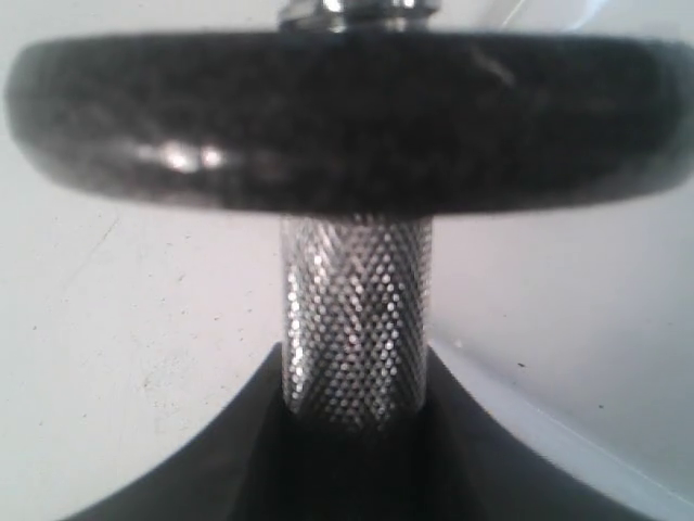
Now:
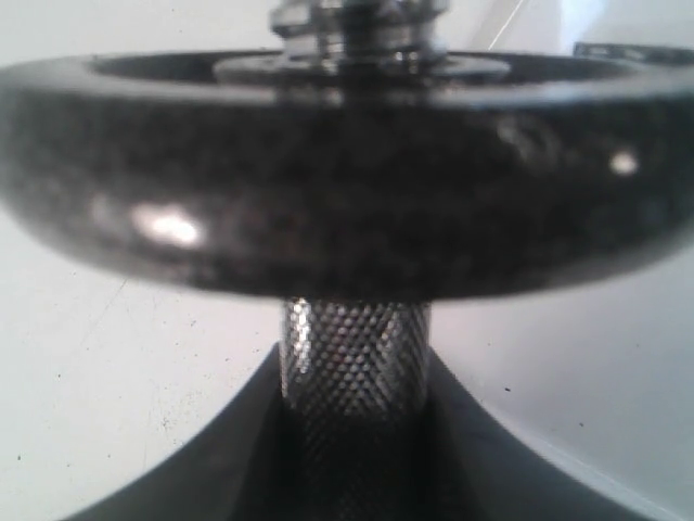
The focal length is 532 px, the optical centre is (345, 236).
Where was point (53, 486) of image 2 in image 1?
[25, 444]
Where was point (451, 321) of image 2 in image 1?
[463, 289]
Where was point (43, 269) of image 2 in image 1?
[21, 213]
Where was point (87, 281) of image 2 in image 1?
[68, 228]
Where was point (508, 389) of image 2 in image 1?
[521, 364]
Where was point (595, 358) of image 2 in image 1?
[621, 336]
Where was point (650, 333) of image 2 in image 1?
[683, 312]
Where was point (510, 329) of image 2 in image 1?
[527, 300]
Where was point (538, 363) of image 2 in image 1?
[557, 338]
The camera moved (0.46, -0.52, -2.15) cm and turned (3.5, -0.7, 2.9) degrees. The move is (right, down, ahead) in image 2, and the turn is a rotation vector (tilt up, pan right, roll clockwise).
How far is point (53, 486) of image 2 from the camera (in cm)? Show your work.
Same point in image 1: (25, 444)
Lens distortion: small
With the camera's turn undone = (25, 444) rotated by (-3.5, 0.7, -2.9) degrees = (37, 497)
Shift in x = 37 − 53 = -16 px
Pixels from centre = 37 − 345 = -308 px
Depth = (focal length × move right − pixels from centre × move ahead) / shift = (532 × 0.46 − (-308) × (-2.15)) / (-16) = (244.72 − 662.2) / (-16) = -417.48 / (-16) = 26.1 cm
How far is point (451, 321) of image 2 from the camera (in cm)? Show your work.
Same point in image 1: (463, 289)
Lens distortion: small
With the camera's turn undone = (463, 289) rotated by (-3.5, 0.7, -2.9) degrees = (474, 316)
Shift in x = 474 − 451 = 23 px
Pixels from centre = 474 − 345 = 129 px
Depth = (focal length × move right − pixels from centre × move ahead) / shift = (532 × 0.46 − 129 × (-2.15)) / 23 = (244.72 − (-277.35)) / 23 = 522.07 / 23 = 22.7 cm
